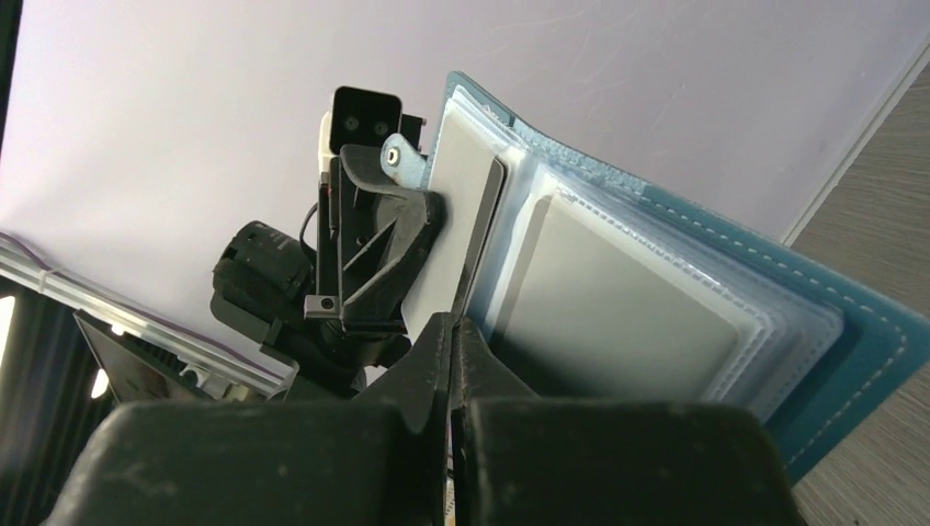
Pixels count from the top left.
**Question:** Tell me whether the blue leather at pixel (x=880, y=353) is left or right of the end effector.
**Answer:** Right.

